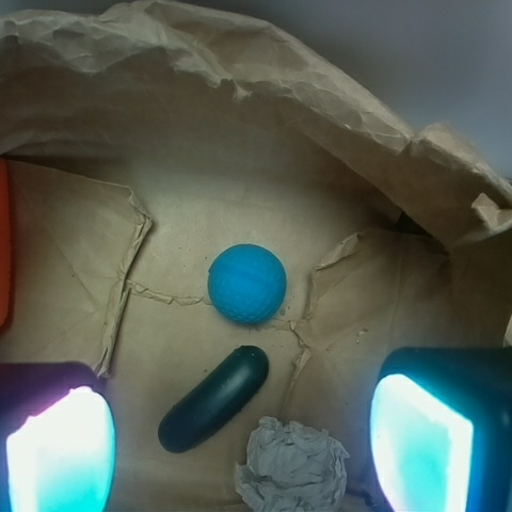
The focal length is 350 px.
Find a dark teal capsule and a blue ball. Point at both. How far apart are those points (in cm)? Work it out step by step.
Dark teal capsule: pixel (216, 398), depth ≈ 18.6 cm
Blue ball: pixel (246, 283), depth ≈ 17.1 cm
Offset in the image plane ≈ 6.4 cm
Depth offset = 18.6 − 17.1 = 1.5 cm
Straight-line distance = √(offset in the image plane² + depth offset²) = √(6.4² + 1.5²) = 6.6 cm
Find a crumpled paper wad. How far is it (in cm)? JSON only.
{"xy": [292, 466], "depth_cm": 15.6}
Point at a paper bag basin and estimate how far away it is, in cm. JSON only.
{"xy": [218, 52], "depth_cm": 11.1}
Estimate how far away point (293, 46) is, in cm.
10.4
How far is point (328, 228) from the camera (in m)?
0.200
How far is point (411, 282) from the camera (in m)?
0.187
